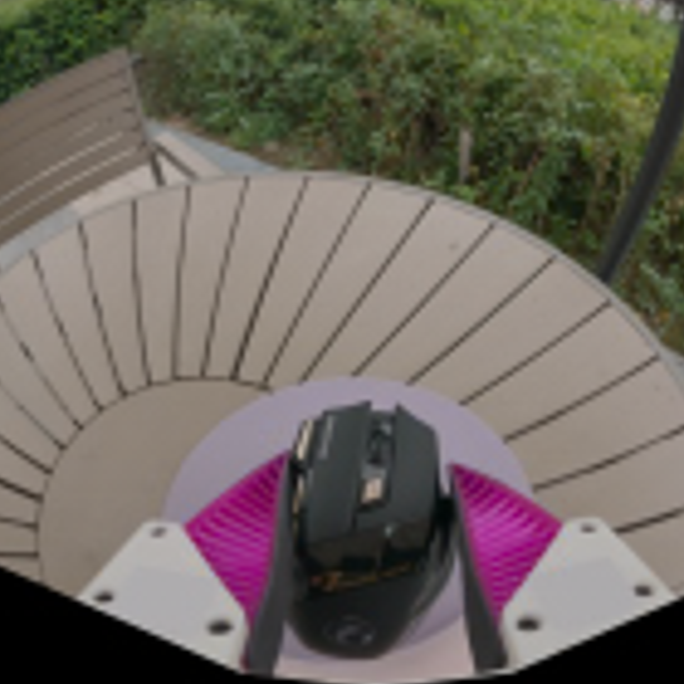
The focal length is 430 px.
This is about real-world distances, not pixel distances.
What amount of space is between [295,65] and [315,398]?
2.006 meters

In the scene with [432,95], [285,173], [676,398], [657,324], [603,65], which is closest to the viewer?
[676,398]

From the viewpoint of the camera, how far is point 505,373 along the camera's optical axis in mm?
306

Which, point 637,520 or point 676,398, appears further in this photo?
point 676,398

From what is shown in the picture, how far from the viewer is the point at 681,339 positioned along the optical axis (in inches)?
47.23

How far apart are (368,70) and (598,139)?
0.979 meters

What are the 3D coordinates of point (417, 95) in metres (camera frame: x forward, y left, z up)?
(1.428, -0.279, 0.943)

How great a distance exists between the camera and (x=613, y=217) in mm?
1216

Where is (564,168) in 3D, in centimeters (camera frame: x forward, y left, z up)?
(121.1, -74.3, 57.3)

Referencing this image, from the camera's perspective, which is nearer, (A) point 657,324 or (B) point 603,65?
(B) point 603,65

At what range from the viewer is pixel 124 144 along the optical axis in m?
0.788

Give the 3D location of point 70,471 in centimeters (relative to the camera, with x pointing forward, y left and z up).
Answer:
(25.8, 20.2, -10.0)

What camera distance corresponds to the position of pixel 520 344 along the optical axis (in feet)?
1.053

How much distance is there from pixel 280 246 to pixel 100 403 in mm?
216

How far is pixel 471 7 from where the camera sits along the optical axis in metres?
1.395

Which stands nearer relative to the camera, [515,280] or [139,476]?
[139,476]

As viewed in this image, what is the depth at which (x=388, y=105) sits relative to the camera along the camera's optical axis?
1514 millimetres

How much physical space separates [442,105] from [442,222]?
1312 millimetres

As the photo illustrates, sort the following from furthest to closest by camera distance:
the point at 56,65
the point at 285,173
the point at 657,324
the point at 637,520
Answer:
the point at 56,65 > the point at 657,324 > the point at 285,173 > the point at 637,520

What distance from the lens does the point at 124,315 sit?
1.131 ft

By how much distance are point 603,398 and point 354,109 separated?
1.662 meters

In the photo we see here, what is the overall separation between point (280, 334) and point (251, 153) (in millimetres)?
1902

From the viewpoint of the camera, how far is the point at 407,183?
5.400 feet
